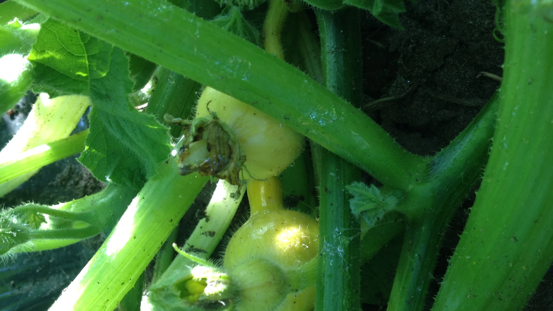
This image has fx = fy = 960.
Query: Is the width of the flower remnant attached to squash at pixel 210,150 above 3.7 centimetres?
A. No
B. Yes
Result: A
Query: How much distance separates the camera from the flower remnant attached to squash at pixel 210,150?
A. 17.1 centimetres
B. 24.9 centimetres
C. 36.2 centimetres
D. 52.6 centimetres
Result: C
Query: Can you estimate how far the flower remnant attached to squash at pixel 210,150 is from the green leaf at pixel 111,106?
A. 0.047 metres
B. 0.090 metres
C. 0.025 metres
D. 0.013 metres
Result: A
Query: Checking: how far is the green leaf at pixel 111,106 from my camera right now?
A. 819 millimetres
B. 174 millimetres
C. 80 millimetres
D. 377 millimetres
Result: D
